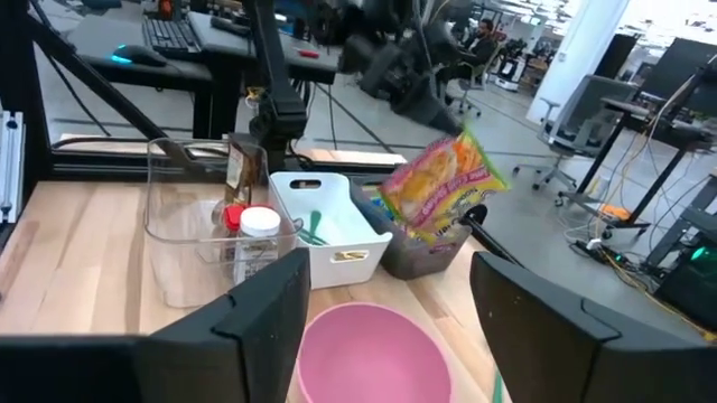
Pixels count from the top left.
my fingertips and the packet, less than 30cm apart? Reply YES or NO.
Answer:
NO.
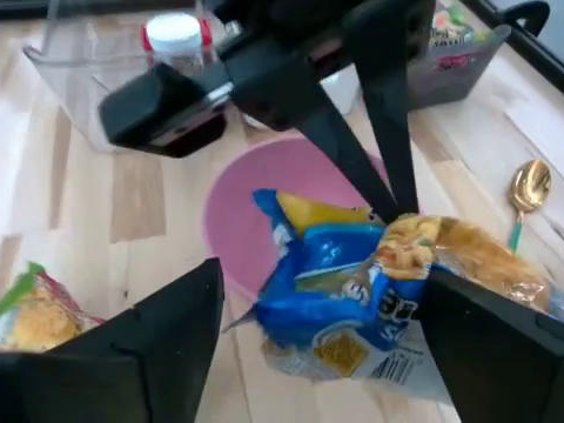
my fingertips and the pink bowl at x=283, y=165, less than 8cm apart? Reply YES or NO.
Answer:
NO.
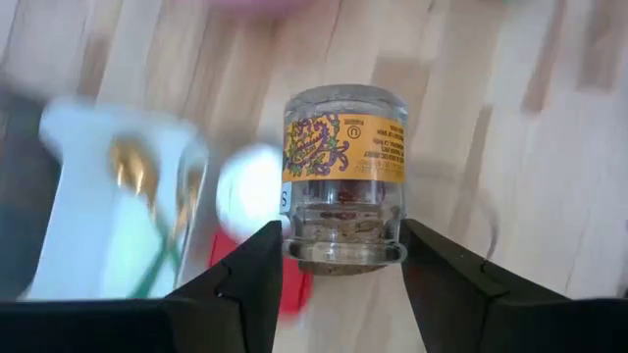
my fingertips and the small spice jar, less than 1cm apart? Reply YES or NO.
Answer:
NO.
